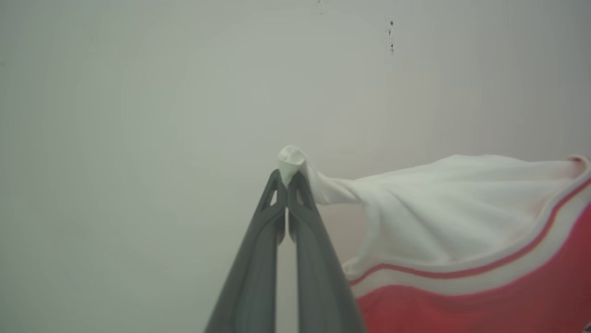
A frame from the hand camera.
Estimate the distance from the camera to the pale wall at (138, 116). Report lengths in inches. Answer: 15.3 inches
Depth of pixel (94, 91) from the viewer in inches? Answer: 14.7 inches
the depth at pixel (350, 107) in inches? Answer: 16.0 inches
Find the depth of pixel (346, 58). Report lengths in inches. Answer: 16.3 inches
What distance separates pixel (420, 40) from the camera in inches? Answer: 16.5 inches
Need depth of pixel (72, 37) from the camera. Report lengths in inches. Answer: 14.1 inches
